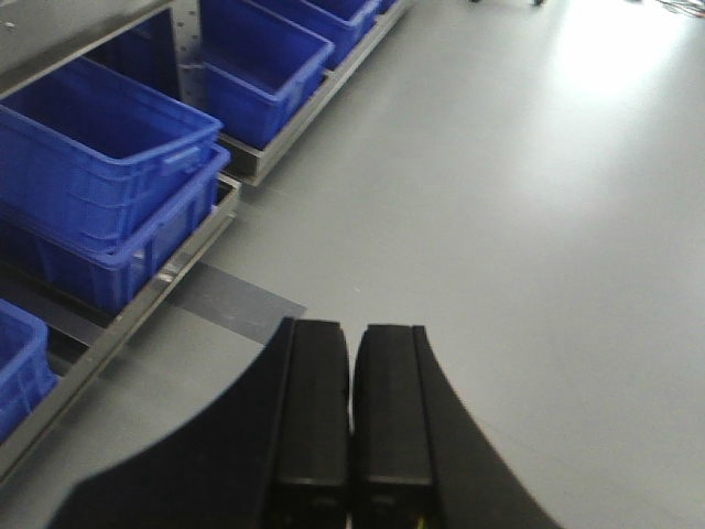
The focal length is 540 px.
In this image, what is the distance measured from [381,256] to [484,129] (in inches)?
32.30

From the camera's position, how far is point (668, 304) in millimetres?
1567

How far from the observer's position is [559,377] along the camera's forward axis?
1.335 m

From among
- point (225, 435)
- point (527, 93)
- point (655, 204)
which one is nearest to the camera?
point (225, 435)

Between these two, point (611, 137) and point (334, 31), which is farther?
point (611, 137)

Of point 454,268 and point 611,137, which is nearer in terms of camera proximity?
point 454,268

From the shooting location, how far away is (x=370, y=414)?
94 millimetres

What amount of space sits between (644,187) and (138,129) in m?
1.733

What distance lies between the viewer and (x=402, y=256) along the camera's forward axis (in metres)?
1.527

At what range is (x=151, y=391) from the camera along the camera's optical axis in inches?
43.78

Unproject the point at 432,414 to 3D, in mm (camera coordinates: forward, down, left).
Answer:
(93, 30, -16)

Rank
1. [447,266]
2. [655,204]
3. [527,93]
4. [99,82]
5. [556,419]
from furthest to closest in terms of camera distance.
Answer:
[527,93], [655,204], [447,266], [556,419], [99,82]

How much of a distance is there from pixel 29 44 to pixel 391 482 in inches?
25.75

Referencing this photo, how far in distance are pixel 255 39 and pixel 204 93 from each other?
1.670 feet

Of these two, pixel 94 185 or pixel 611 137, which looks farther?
pixel 611 137

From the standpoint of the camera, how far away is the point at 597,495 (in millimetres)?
1152

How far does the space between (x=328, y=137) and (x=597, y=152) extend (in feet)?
3.420

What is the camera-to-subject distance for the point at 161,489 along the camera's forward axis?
0.227ft

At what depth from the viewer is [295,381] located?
10.0 cm

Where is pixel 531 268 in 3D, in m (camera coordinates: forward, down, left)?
(1.575, 0.081, -0.553)

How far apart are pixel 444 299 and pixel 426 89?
102.5 cm

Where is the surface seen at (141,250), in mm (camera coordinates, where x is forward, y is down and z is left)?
(965, 19, 350)

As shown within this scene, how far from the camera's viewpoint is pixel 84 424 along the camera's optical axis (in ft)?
3.409
